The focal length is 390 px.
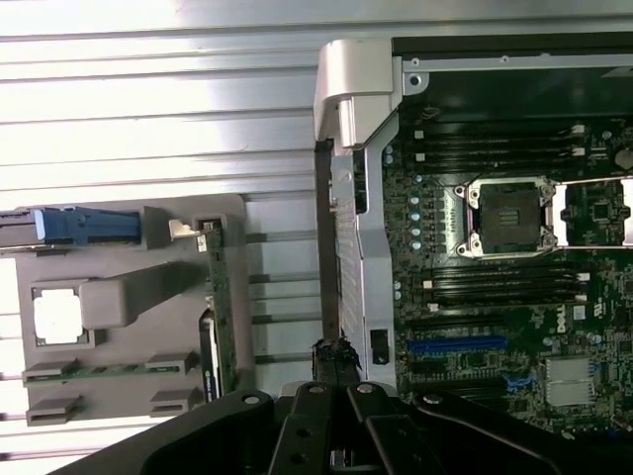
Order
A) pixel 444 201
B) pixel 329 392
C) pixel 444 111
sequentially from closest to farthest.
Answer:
pixel 329 392
pixel 444 111
pixel 444 201

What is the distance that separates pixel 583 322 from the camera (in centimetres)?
37.2

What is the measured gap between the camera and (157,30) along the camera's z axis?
0.368 meters

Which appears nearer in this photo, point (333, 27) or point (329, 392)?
point (329, 392)

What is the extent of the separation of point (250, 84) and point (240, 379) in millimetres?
277

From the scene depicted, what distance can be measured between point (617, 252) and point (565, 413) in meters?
0.163

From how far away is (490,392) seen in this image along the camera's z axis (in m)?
0.371

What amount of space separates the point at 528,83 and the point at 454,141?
0.369 feet

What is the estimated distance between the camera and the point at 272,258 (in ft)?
1.243

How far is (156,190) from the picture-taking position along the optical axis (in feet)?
1.225

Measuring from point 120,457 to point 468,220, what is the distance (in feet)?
1.122

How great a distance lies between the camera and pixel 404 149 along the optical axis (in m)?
0.358

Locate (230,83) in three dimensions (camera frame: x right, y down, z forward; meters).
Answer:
(-0.081, -0.152, 0.371)

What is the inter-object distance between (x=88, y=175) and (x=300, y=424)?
1.216ft

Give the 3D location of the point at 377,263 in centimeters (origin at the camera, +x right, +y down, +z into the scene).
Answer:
(3.3, 1.2, 21.2)

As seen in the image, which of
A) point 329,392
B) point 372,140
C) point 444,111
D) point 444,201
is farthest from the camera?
point 444,201

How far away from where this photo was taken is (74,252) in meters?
0.364

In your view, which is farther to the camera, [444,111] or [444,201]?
[444,201]

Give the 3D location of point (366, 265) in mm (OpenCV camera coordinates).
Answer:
(28, 13, 212)

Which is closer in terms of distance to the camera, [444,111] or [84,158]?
[444,111]

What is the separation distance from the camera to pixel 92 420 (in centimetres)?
38.0

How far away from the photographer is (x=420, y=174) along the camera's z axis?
36.0 cm

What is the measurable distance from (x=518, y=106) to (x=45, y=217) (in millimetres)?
345
